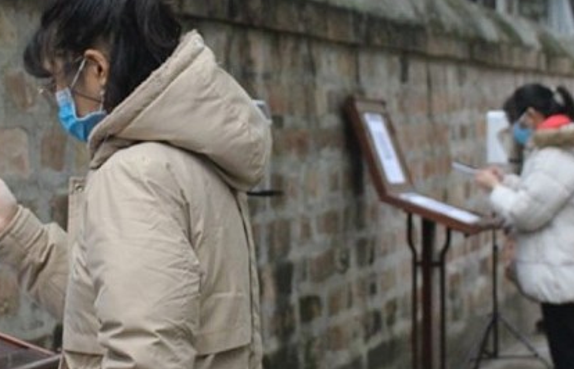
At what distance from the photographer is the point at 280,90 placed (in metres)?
6.89

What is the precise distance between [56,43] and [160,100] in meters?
0.27

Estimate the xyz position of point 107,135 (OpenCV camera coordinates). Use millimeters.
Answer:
(-311, -86, 2810)

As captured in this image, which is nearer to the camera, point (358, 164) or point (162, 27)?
point (162, 27)

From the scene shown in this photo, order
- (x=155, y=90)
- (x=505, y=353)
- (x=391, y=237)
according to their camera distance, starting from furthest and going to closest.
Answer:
(x=505, y=353) → (x=391, y=237) → (x=155, y=90)

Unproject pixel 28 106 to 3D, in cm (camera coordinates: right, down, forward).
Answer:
(-76, -23, 476)

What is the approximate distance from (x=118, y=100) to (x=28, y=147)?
196cm

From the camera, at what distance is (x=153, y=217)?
2.69 metres

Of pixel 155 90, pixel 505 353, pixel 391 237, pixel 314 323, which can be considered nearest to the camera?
pixel 155 90

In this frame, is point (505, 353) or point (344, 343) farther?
point (505, 353)

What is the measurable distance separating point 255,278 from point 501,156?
765 cm

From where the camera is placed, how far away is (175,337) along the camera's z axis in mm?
2637

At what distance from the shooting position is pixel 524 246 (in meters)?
7.42

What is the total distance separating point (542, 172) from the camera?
735cm

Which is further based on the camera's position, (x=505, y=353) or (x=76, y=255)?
(x=505, y=353)

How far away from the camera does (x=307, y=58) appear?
721 cm

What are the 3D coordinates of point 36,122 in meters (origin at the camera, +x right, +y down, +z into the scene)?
(-0.75, -0.18, 4.81)

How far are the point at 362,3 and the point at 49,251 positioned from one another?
15.4 feet

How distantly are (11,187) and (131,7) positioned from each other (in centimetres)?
189

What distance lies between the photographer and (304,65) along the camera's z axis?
23.5ft

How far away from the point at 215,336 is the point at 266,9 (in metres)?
3.91

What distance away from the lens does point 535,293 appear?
7293 mm

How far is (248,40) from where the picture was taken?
6507 millimetres
